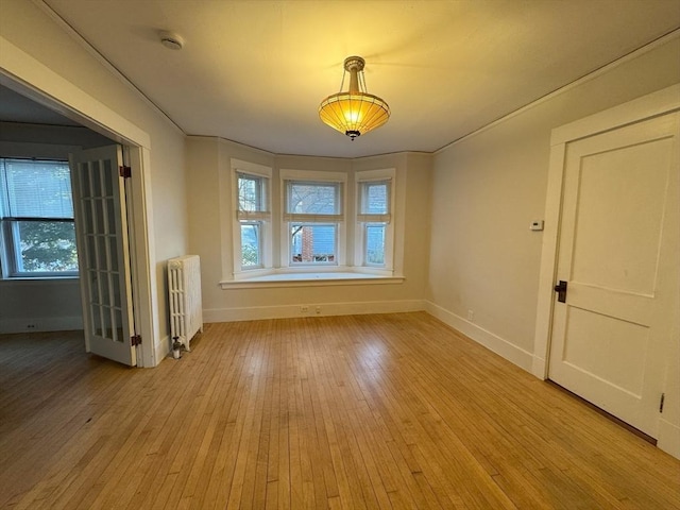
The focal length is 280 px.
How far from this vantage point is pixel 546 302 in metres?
2.44

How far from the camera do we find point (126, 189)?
246 cm

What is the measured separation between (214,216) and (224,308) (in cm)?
129

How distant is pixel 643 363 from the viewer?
183 cm

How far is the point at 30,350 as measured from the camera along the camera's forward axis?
9.58ft

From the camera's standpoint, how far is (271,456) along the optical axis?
1637mm

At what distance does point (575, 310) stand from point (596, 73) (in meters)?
1.79

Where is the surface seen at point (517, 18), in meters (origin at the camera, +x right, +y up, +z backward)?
(0.98, 1.31, -1.53)

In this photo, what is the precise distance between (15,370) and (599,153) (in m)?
5.22

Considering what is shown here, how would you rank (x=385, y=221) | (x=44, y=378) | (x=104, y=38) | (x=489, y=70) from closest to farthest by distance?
(x=104, y=38)
(x=489, y=70)
(x=44, y=378)
(x=385, y=221)

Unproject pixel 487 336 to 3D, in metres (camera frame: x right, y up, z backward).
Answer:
(1.67, -0.92, -3.15)

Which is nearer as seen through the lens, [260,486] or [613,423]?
[260,486]

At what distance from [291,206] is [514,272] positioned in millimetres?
3275

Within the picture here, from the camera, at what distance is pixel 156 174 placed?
2762mm

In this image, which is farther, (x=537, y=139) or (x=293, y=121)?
(x=293, y=121)

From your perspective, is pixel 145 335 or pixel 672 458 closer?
pixel 672 458

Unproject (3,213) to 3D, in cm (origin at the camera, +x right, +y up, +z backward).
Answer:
(-399, 50, -329)

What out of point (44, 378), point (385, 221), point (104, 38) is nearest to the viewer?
point (104, 38)

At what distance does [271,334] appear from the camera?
350cm

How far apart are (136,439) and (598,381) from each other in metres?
3.25

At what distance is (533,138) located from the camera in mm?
2543

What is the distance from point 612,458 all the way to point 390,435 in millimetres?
1299

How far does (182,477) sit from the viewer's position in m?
1.49
